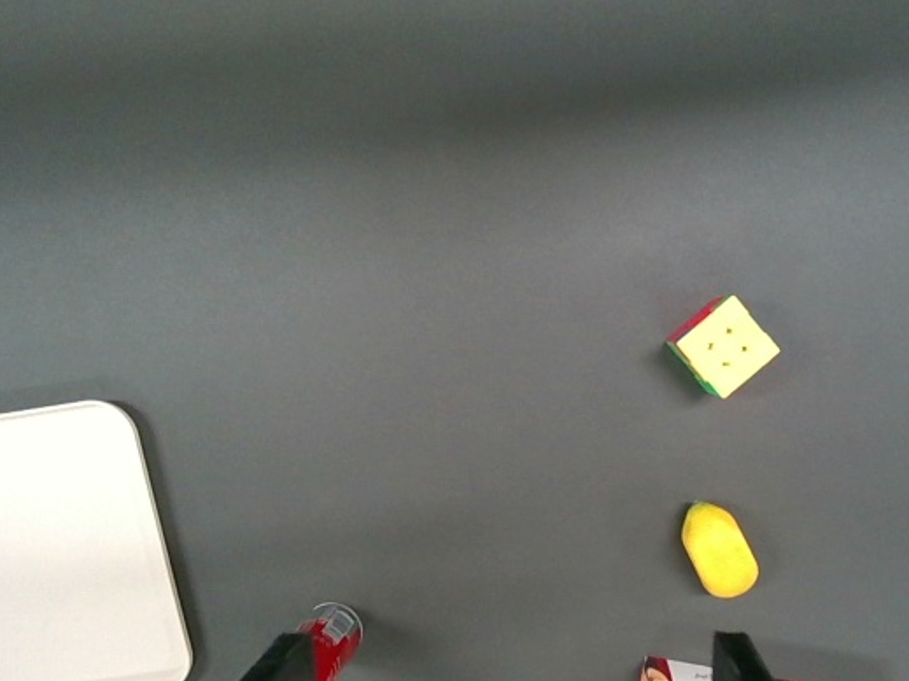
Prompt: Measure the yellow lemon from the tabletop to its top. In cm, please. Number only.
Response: 5.1

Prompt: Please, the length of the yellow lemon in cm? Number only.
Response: 8.1

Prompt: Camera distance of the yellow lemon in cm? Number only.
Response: 53.5

